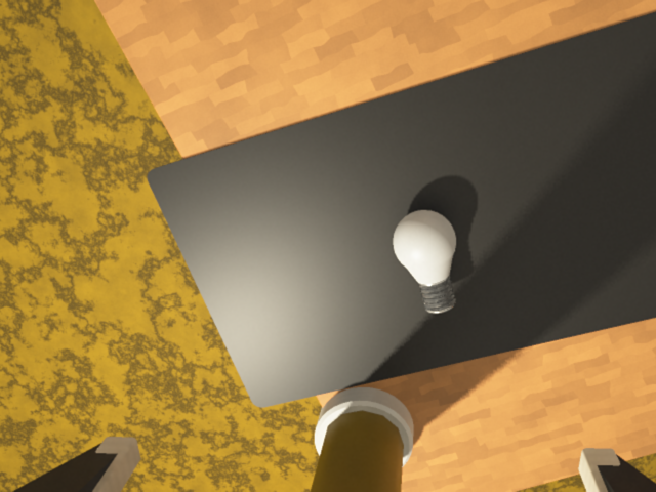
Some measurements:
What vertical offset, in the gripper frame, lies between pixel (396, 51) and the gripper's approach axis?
up 7.2 cm
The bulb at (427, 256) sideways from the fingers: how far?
right 2.5 cm
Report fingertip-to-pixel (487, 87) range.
around 32.4 cm
